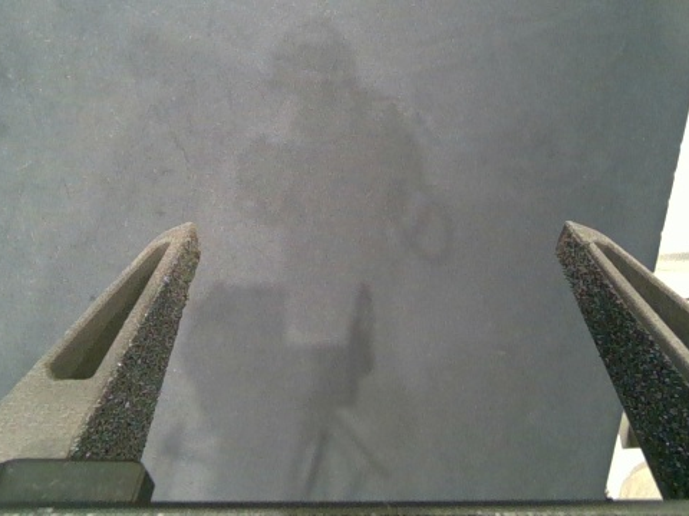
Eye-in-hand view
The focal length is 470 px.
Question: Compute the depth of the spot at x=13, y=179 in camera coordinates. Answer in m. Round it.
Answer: 0.29

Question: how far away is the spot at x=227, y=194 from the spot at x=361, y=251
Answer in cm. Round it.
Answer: 10

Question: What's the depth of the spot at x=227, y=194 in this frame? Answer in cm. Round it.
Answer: 32

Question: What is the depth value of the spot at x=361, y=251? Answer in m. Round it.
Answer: 0.34

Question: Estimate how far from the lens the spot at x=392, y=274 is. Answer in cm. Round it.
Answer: 34

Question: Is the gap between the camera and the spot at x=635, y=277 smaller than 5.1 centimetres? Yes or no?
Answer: no

